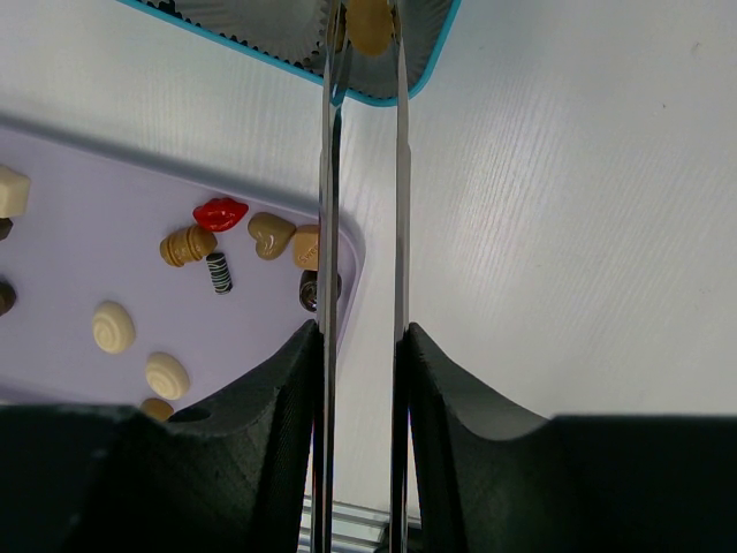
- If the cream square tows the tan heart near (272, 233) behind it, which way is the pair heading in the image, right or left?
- left
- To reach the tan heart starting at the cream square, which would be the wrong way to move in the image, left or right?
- left
